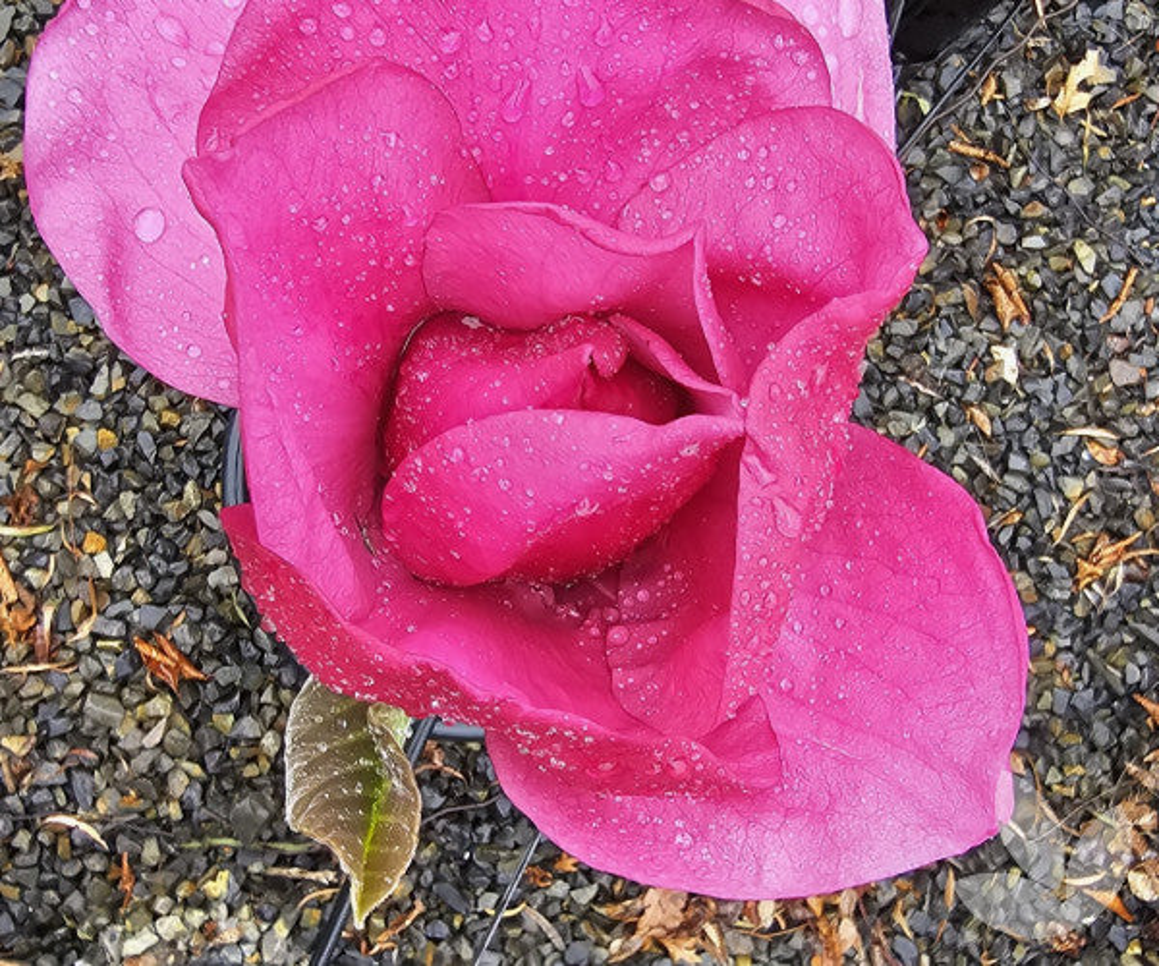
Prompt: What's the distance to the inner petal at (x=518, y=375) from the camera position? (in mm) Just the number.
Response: 437

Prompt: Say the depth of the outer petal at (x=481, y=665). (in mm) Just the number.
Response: 432

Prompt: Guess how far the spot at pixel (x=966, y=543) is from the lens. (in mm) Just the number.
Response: 463

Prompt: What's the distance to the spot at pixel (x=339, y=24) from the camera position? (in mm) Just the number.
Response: 426

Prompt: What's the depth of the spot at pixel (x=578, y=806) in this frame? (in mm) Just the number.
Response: 462

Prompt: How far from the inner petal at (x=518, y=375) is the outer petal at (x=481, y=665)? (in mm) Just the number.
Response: 62

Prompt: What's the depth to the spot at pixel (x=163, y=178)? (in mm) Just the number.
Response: 480

